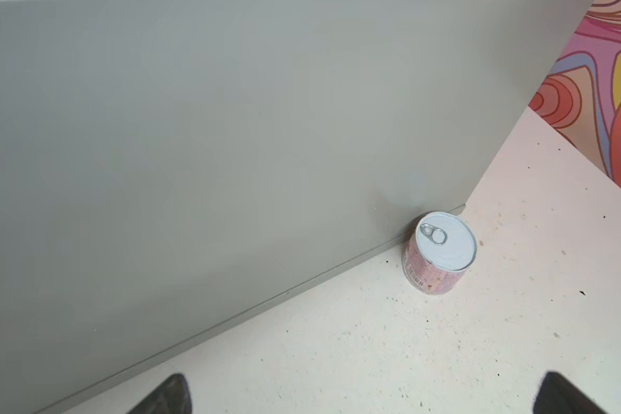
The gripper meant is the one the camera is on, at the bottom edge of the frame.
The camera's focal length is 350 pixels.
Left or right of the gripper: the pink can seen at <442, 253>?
right

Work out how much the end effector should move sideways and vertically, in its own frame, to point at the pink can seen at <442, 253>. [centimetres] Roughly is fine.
9 cm right; 15 cm down

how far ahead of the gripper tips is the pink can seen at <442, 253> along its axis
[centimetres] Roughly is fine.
27 cm

